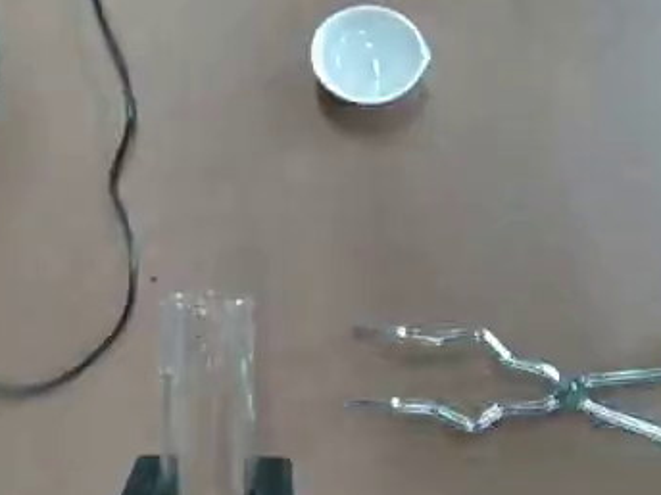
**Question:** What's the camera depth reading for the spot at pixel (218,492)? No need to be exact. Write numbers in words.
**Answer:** Thirteen centimetres.

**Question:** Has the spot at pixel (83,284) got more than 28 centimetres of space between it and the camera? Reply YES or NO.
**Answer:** YES.

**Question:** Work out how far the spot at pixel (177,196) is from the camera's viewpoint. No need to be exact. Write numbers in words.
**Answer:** Forty-three centimetres.

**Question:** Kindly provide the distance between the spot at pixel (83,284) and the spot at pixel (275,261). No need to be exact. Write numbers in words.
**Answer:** Eleven centimetres.

